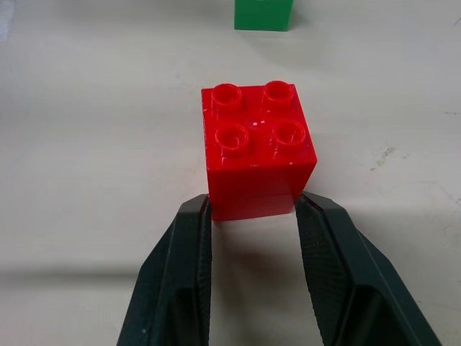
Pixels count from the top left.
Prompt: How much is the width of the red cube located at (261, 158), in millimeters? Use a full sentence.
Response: From the image, the width of the red cube located at (261, 158) is estimated at 30mm.

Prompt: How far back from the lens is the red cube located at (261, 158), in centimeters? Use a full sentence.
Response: The red cube located at (261, 158) lies at roughly 8cm from the camera.

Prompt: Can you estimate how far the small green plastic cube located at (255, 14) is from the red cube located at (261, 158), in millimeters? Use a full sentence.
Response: The red cube located at (261, 158) and the small green plastic cube located at (255, 14) are 105mm apart.

